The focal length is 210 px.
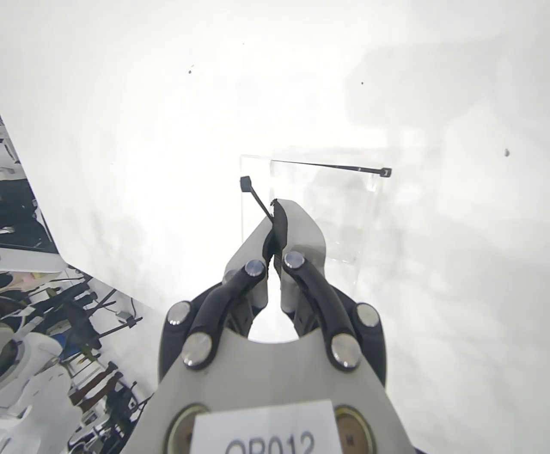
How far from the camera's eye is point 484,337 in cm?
14.2

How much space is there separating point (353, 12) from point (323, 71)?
0.032 m

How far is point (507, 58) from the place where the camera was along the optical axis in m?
0.099

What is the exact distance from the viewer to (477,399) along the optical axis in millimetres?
155

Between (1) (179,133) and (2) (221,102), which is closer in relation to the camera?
(2) (221,102)

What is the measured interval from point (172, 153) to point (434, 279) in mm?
276

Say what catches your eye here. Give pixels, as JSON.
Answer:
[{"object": "clear stand", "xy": [344, 215]}, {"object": "spare tie", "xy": [331, 166]}, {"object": "zip tie", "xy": [255, 197]}]

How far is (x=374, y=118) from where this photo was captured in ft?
0.430

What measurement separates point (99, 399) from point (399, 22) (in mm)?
5149

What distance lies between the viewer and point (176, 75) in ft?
0.611

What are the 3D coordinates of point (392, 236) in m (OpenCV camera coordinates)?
(0.087, 0.016, 0.149)

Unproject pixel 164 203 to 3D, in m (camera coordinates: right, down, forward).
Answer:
(-0.151, -0.016, 0.254)

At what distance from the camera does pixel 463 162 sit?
0.119 m

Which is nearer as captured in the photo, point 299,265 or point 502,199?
point 299,265

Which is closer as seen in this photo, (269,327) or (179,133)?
(179,133)

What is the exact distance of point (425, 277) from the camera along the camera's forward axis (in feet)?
0.482

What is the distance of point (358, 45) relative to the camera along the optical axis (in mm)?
123

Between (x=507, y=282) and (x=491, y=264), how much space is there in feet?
0.049
